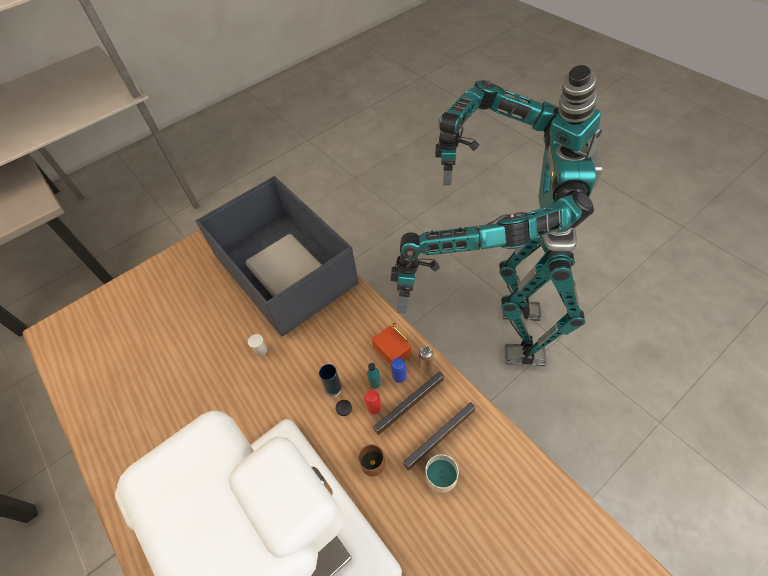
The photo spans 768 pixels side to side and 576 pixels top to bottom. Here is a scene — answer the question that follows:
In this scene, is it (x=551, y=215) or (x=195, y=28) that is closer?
(x=551, y=215)

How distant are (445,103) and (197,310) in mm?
2812

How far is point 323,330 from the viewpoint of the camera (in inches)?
72.27

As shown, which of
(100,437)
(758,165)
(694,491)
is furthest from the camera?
(758,165)

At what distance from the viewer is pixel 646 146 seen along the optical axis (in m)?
3.412

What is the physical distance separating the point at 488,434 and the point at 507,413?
2.804 ft

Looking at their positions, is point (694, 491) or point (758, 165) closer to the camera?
point (694, 491)

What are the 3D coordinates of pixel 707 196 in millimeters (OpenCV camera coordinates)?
(2100, -594, 3095)

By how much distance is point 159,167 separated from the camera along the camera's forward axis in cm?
366.5

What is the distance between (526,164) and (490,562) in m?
2.723

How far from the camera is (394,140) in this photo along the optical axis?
11.983ft

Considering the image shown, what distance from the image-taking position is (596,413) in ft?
7.638

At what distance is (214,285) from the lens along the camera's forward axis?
2001 millimetres

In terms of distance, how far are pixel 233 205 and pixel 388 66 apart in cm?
288.9

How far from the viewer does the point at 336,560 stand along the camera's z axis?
131.6cm

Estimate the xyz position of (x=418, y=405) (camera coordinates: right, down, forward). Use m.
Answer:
(0.118, 0.403, 1.635)

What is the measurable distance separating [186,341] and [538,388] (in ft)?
5.516

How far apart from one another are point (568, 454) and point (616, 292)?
1.013 meters

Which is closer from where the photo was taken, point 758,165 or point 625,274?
point 625,274

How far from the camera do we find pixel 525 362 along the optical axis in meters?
2.466

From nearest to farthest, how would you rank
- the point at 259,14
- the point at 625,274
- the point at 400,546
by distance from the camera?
1. the point at 400,546
2. the point at 625,274
3. the point at 259,14

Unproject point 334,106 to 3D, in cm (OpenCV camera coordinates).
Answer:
(-41.2, -151.0, 396.6)

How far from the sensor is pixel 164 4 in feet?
11.215
